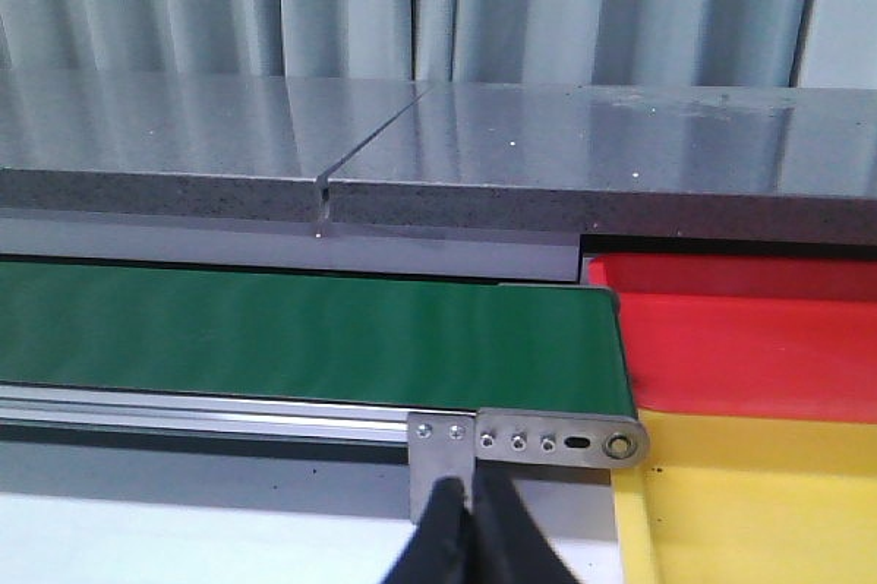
| the yellow tray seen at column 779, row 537 in-plane TCP correction | 6.0in right / 5.9in down |
| the yellow tray forward offset from fingertips along the tool axis | 8.1in |
